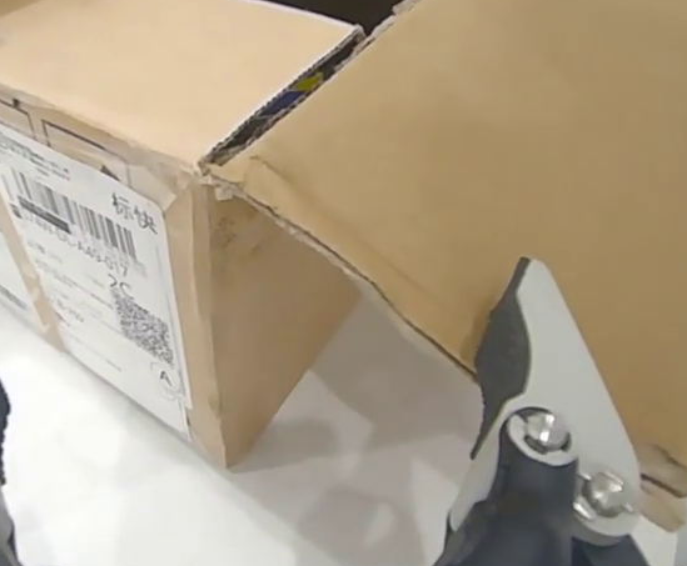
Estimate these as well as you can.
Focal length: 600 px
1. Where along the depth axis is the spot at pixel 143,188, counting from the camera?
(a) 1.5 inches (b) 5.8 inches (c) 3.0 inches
b
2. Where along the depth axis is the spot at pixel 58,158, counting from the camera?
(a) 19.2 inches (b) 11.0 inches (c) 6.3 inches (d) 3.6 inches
c
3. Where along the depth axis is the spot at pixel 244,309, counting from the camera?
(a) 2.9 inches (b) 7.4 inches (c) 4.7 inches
b
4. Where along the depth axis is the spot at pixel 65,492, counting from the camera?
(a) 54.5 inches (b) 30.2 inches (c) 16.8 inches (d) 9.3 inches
d
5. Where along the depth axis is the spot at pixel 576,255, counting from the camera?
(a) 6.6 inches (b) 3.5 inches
a
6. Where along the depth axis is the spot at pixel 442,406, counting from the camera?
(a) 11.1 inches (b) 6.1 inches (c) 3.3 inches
a
